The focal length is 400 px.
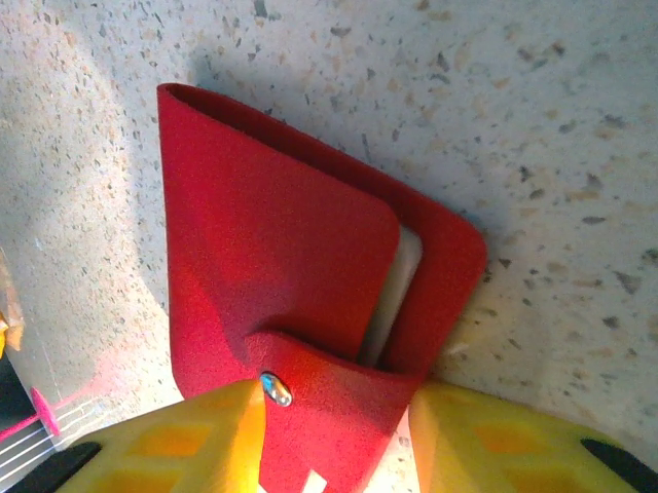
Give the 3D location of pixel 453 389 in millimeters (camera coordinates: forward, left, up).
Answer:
(82, -25, -28)

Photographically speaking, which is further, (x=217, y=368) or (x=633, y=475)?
(x=217, y=368)

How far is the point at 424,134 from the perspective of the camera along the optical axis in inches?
2.76

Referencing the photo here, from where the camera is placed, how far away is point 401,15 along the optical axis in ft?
0.21

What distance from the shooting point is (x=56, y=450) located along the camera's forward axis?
65.1 centimetres

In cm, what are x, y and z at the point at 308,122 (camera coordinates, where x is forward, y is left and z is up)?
(8.5, 0.5, 2.7)

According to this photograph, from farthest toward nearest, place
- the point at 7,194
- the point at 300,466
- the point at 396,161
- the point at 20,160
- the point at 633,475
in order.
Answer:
the point at 7,194
the point at 20,160
the point at 300,466
the point at 396,161
the point at 633,475

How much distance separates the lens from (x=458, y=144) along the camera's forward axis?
0.07m

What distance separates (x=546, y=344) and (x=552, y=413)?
1.4 cm

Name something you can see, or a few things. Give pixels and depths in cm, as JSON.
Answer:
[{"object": "card holder", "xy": [277, 236], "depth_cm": 8.5}]

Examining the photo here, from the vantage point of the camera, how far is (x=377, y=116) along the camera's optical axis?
0.07 metres

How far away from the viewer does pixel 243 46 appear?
0.294 feet

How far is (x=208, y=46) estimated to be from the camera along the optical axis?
97 millimetres

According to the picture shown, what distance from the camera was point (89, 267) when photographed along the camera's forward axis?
21.0cm

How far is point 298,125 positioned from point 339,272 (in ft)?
0.11

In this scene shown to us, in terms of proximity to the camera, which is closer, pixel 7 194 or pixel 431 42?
pixel 431 42

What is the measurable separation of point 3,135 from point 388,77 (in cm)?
25.2

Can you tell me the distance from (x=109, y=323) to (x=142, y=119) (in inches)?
5.50
